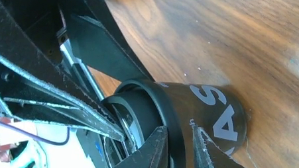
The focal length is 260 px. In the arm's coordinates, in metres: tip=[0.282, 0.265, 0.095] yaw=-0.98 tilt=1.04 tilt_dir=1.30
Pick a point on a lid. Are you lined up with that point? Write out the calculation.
Lid: pixel (168, 110)
Going straight down, the gripper lands at: (184, 130)
Offset right in the image ≈ -0.008 m
Offset up in the image ≈ 0.011 m
Image right, in the arm's axes = (cos(yaw), sin(yaw)) = (cos(-0.98), sin(-0.98)) = (0.557, -0.830)
Image up, in the arm's axes = (-sin(yaw), cos(yaw)) = (0.830, 0.557)
Move = offset right * image right + offset up * image up = -0.008 * (0.557, -0.830) + 0.011 * (0.830, 0.557) = (0.005, 0.013) m
Goal = tip + move = (0.282, 0.265) + (0.005, 0.013) = (0.287, 0.278) m
Length of the move = sqrt(0.005^2 + 0.013^2) = 0.014 m
Lined up (within 0.02 m)? 0.014 < 0.02, so yes
